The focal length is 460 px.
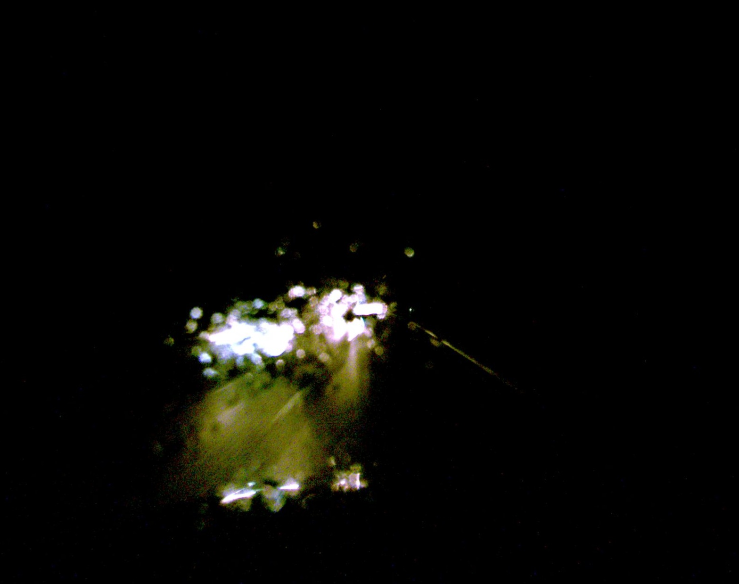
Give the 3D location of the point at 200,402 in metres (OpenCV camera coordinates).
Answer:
(-2.62, 1.69, 7.15)

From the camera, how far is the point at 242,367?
11759 mm

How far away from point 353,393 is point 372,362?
14.1 feet

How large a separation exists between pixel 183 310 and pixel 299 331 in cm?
3403

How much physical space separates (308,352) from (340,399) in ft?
16.3

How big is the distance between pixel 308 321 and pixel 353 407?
558 centimetres

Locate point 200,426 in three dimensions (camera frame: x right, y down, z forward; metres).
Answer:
(-2.16, 1.69, 5.88)

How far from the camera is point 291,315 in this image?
12.1 metres

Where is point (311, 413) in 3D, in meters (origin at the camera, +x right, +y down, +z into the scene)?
(-0.83, 1.72, 6.60)

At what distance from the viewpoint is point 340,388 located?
8126 mm

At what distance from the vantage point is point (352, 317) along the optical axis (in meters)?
40.1

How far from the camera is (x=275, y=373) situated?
1193 centimetres

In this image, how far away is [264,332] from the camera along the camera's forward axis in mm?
11999

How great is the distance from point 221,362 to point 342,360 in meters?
3.11

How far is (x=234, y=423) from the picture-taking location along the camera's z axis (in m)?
6.02

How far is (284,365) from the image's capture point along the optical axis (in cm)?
1177

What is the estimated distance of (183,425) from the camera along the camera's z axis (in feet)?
19.3

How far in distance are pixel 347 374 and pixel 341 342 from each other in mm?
8210
